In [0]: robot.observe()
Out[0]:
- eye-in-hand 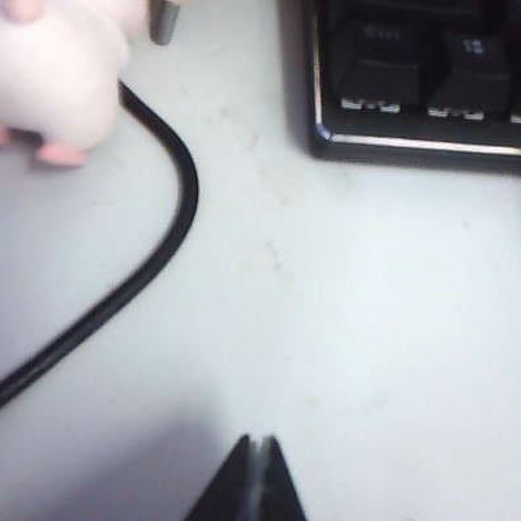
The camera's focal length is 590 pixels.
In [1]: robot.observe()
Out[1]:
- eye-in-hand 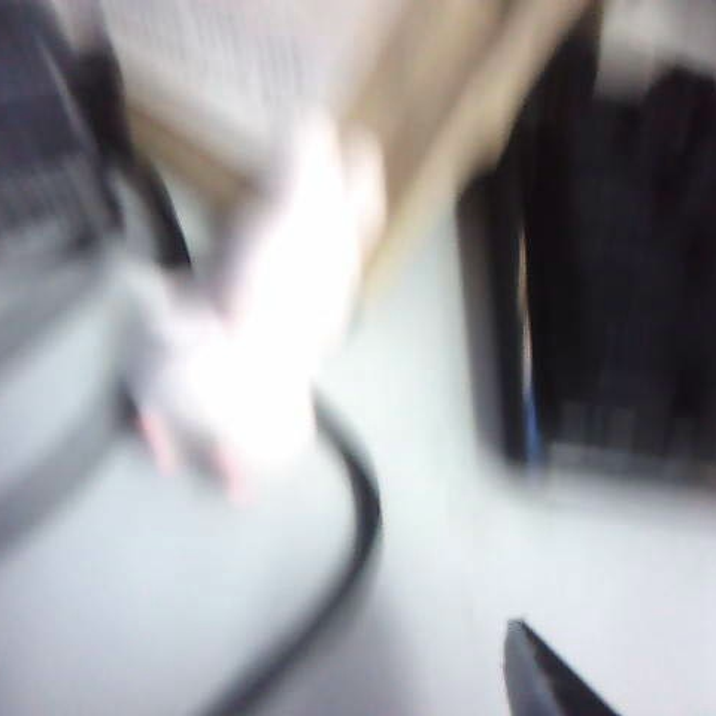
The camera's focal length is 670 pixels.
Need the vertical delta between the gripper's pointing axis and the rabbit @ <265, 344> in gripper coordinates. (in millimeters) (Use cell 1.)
Up 18 millimeters
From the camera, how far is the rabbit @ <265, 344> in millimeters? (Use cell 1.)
Roughly 132 millimeters
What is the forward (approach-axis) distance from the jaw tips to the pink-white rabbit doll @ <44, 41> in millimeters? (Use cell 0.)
Roughly 55 millimeters
